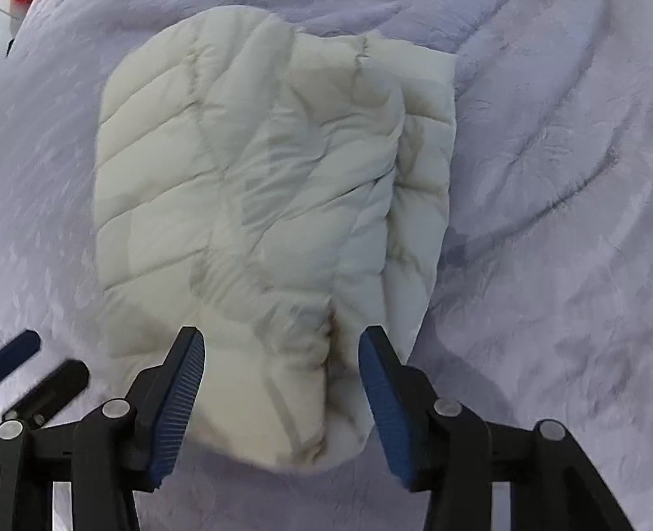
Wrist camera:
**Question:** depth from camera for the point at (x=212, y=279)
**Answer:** 163 mm

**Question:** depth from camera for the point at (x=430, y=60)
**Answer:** 182 mm

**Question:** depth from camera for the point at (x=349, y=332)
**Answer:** 153 mm

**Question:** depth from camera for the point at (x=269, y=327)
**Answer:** 150 mm

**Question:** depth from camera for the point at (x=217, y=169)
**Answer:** 173 mm

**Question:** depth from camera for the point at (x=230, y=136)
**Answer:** 171 mm

